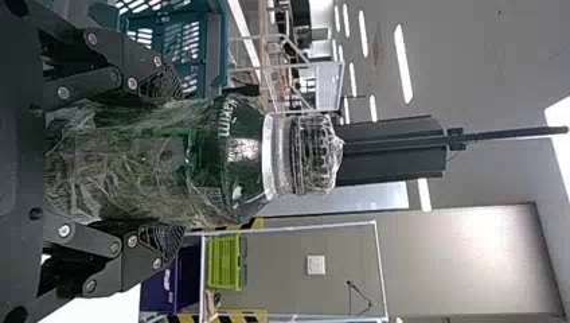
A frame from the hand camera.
(1) Guess how far point (523, 307) is from the lens.
Solution: Its depth is about 6.0 ft.
(2) How far away does point (417, 90) sit from the point where this was shot?
Solution: 13.5 ft or so.
(3) Is the distance from the camera to point (510, 57) smaller than the distance from the camera to point (403, 151)?
Solution: nope
(4) What's the camera depth reading for point (430, 238)?
Solution: Somewhere near 6.6 ft.
(5) Depth check: is point (331, 108) in front of point (520, 136) from the camera's point of view?
Solution: nope
(6) What's the as-the-crow-flies distance from point (430, 238) to point (510, 57)?
Solution: Close to 5.4 ft.
